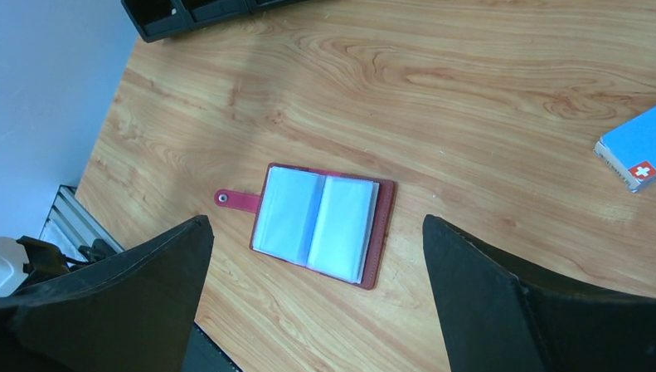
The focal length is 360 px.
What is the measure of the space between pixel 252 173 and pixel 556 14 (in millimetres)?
338

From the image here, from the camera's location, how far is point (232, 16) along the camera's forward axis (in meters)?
0.462

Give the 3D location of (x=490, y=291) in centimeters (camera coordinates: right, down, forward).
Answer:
(4.1, 2.7, 9.0)

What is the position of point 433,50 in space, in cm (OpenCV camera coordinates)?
(10.1, -13.1, 34.4)

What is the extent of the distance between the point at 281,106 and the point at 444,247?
13.54 inches

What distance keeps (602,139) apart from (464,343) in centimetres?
20.6

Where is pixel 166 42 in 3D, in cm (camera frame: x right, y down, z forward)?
(-27.7, -24.5, 59.4)

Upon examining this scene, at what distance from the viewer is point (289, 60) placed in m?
0.439

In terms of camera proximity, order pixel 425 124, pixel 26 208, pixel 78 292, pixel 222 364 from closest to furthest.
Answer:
pixel 78 292, pixel 425 124, pixel 222 364, pixel 26 208

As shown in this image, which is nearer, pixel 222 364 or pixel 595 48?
pixel 595 48

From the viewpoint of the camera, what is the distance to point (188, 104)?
529mm

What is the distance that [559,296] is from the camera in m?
0.068

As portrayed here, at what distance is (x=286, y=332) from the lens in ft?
1.215

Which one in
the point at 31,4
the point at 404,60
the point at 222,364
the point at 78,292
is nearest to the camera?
the point at 78,292

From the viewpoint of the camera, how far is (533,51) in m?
0.298

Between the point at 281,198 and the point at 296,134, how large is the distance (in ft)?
0.252

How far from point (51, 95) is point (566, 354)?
804 millimetres

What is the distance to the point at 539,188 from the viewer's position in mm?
279

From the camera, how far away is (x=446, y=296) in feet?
0.396

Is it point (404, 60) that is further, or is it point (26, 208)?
point (26, 208)

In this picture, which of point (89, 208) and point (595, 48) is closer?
point (595, 48)

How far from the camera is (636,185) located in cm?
23.3

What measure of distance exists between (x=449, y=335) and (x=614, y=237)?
20.6 centimetres
